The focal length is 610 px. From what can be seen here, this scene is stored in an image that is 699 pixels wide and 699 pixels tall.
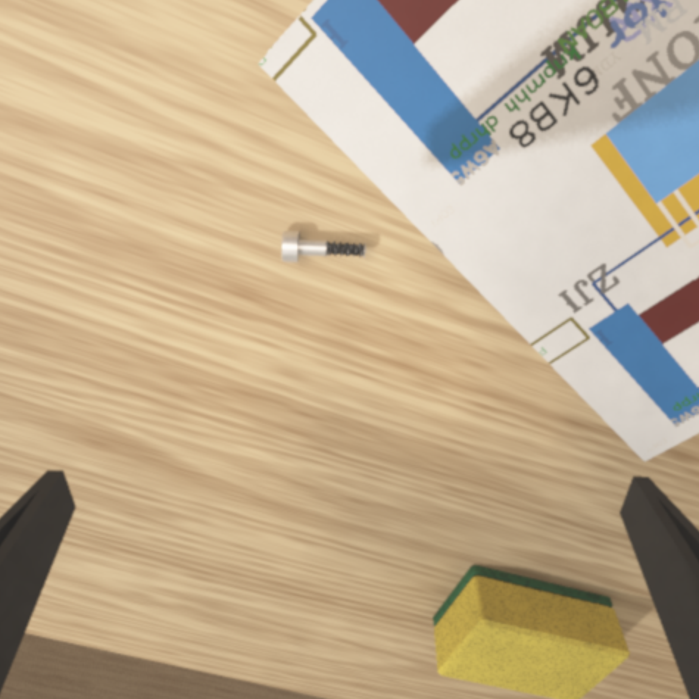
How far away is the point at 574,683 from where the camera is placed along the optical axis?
34.0 centimetres

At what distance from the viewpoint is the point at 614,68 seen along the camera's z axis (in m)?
0.171

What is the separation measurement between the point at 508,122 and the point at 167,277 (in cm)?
13.7

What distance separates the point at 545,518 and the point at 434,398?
0.330 ft

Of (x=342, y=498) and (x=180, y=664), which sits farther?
(x=180, y=664)

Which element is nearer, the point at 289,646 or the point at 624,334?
the point at 624,334

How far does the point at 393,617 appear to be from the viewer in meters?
0.368

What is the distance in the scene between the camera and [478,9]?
16.4 cm

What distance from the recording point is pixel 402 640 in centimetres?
38.3

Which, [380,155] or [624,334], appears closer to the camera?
[380,155]

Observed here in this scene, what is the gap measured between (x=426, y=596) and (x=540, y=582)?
0.065 metres

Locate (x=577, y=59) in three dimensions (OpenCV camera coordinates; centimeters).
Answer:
(6.5, -8.2, 17.0)

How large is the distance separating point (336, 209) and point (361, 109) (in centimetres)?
4.4

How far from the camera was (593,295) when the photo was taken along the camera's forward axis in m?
0.215

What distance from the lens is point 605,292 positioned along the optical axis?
0.703 feet

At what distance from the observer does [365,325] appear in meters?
0.247

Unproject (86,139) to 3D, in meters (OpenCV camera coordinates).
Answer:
(-0.089, -0.072, 0.206)
